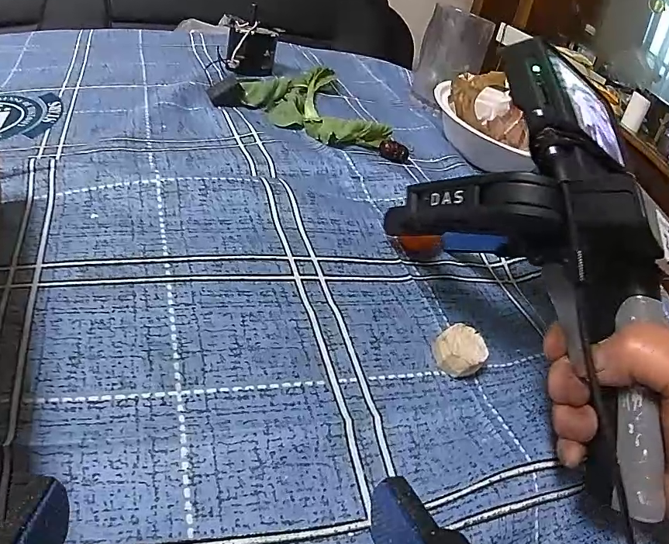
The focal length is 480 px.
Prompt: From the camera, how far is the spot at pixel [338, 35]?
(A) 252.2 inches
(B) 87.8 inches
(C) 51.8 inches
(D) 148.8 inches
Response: (C)

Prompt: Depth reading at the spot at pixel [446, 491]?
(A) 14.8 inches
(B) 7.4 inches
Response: (B)

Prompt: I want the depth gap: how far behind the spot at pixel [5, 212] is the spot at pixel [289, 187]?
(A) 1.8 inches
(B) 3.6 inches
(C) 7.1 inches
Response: (B)

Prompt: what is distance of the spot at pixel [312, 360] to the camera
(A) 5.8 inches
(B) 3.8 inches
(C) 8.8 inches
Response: (C)

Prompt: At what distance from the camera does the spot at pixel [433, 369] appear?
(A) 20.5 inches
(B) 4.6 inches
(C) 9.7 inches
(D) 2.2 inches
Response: (C)

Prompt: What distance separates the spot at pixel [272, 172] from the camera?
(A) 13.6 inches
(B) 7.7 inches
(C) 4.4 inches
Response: (A)

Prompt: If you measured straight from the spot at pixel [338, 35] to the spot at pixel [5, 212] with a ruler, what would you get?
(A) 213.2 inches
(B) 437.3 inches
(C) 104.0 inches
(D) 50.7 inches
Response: (D)

